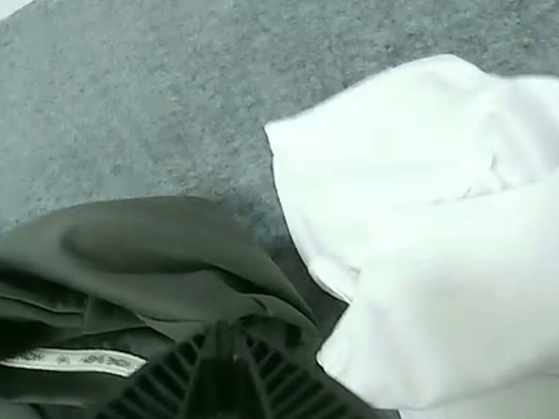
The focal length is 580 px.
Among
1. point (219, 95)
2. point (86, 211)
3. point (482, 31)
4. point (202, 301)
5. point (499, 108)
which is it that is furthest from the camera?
point (219, 95)

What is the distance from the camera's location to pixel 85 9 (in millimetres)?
441

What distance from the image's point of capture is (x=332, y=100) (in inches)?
12.38

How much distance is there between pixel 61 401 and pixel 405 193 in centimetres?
17.3

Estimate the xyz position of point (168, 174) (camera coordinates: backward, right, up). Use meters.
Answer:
(-0.338, -0.065, 0.021)

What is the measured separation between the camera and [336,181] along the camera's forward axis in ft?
0.964

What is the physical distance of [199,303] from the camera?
0.208 meters

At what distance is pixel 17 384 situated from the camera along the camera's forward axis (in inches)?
8.76

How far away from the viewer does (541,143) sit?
0.245 meters

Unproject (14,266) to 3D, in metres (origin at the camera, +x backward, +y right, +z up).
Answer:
(-0.224, -0.104, -0.022)

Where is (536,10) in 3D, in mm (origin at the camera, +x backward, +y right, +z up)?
(-295, 126, 97)

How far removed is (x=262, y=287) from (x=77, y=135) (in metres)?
0.213

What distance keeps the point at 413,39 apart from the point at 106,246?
0.646ft

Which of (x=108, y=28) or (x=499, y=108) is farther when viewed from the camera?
(x=108, y=28)

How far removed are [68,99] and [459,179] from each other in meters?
0.272

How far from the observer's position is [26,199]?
37.4 centimetres

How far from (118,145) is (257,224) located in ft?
0.392

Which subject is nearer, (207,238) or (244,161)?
(207,238)

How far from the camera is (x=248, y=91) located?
343 mm

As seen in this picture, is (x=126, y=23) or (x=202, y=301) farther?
(x=126, y=23)

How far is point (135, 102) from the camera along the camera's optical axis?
376 mm

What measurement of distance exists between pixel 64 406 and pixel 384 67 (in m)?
0.226

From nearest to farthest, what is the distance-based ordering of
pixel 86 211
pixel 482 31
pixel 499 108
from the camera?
1. pixel 86 211
2. pixel 499 108
3. pixel 482 31
